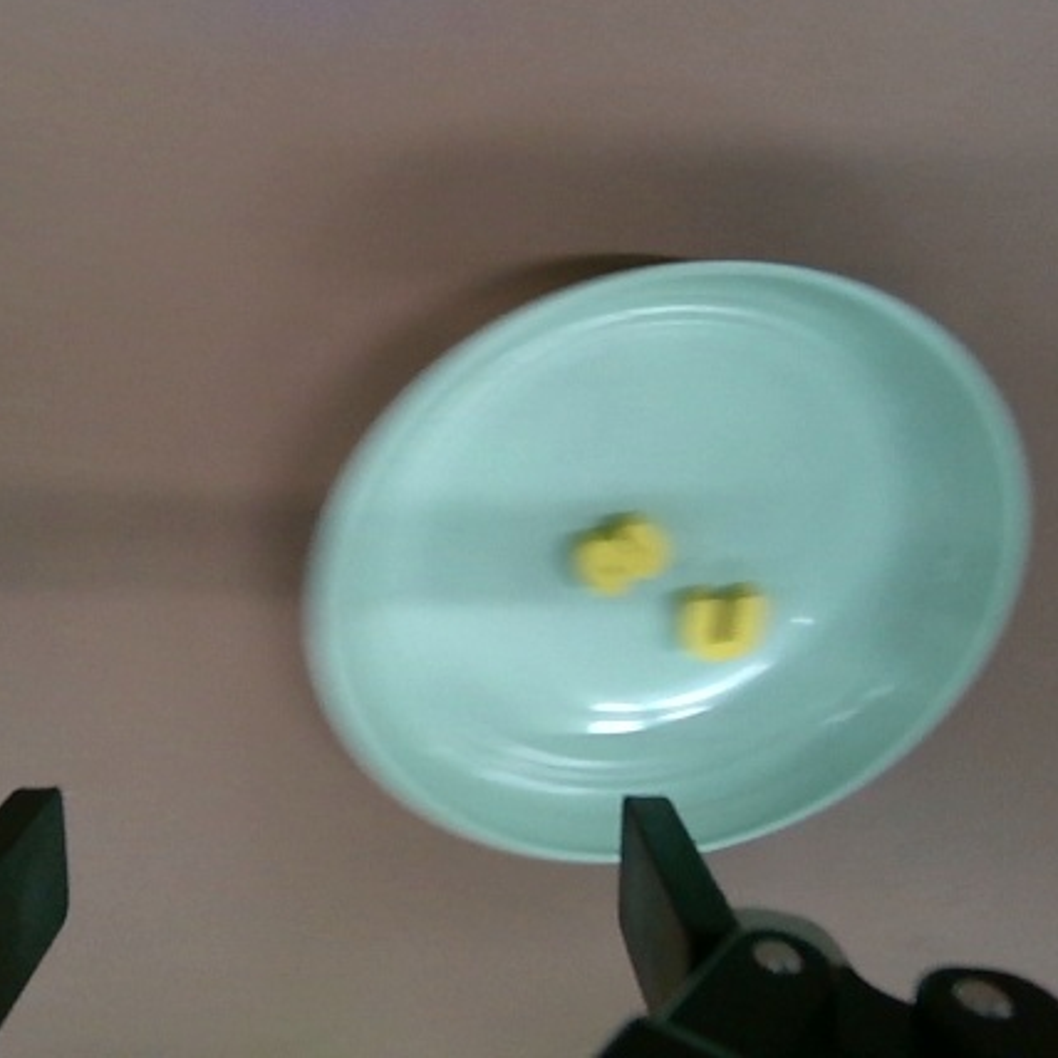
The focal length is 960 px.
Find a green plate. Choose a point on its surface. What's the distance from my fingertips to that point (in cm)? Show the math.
Where the fingertips would meet: at (351, 816), depth ≈ 16.4 cm
Green plate: at (818, 449), depth ≈ 27.2 cm
Ahead = object depth − fingertip depth = 27.2 − 16.4 = 10.8 cm
Right of the fingertips ≈ 12.6 cm
Down from the fingertips ≈ -6.5 cm
Total distance = √(ahead² + right² + down²) = √(10.8² + 12.6² + (-6.5)²) = 17.8 cm
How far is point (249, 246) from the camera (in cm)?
24.0
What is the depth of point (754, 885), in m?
0.361
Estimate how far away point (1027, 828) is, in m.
0.355
